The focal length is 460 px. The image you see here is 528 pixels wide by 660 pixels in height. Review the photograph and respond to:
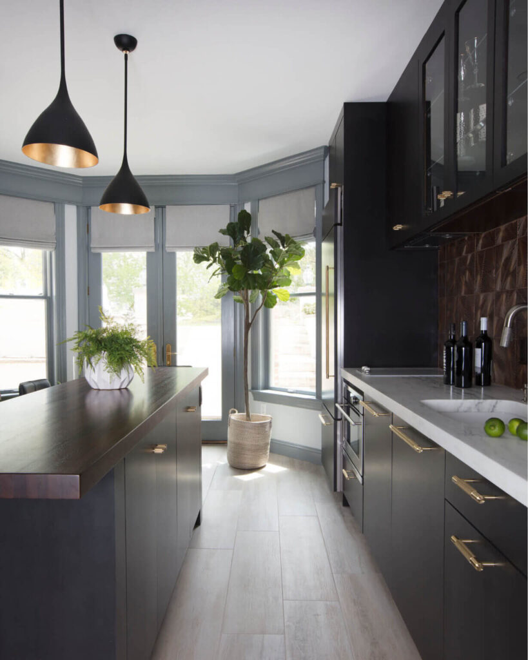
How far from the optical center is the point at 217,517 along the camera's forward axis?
3.04 m

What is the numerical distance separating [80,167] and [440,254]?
7.27 ft

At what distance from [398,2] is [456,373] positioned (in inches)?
72.7

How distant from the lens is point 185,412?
2389 mm

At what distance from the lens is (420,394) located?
2.04m

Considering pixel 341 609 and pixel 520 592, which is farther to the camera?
pixel 341 609

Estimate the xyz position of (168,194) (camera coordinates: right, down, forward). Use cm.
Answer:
(-102, -145, 491)

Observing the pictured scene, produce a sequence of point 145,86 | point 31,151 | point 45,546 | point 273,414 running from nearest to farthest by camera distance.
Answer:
1. point 45,546
2. point 31,151
3. point 145,86
4. point 273,414

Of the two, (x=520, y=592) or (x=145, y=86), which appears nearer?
(x=520, y=592)

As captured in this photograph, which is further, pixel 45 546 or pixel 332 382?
pixel 332 382

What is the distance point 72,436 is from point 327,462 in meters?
2.49

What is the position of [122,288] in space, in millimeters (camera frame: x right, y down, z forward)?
(-1529, -450, 4961)

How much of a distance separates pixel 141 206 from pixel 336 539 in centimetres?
231

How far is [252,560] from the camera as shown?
98.3 inches

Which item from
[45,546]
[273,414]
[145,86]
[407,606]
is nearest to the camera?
[45,546]

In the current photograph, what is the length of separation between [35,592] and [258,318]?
3.56 meters

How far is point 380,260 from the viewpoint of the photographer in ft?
10.1

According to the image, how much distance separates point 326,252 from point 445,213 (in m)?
1.61

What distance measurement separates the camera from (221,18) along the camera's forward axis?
2.39m

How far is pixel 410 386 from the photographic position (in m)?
2.28

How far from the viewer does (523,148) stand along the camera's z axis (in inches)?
56.7

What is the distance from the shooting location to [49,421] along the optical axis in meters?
1.51

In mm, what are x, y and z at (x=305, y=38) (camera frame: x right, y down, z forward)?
(232, -1642, 2578)
